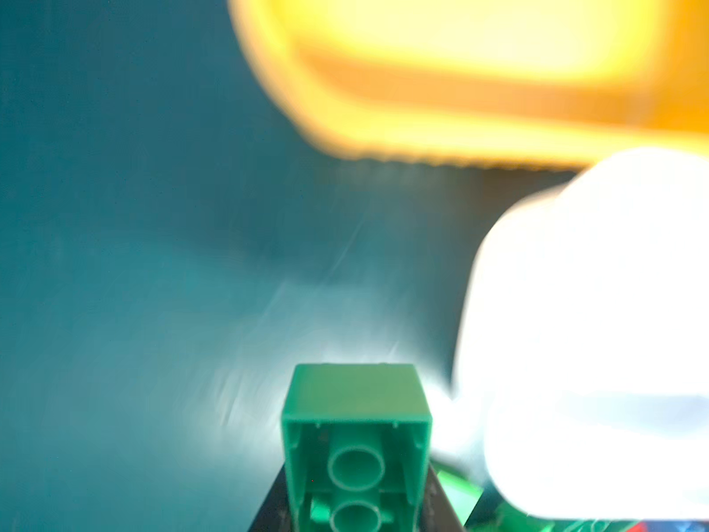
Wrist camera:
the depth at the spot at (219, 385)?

0.179 m

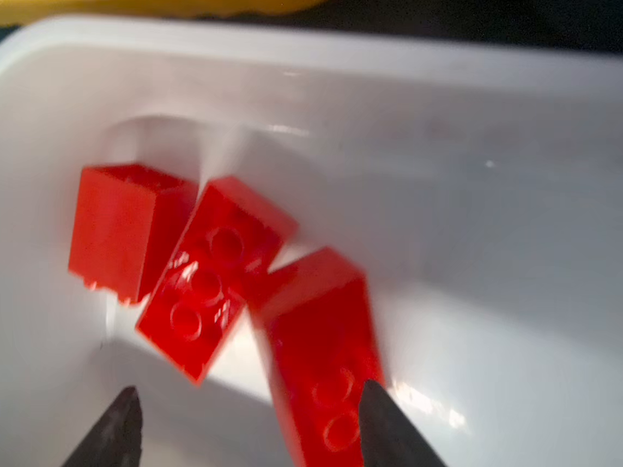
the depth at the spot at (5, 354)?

0.111 m

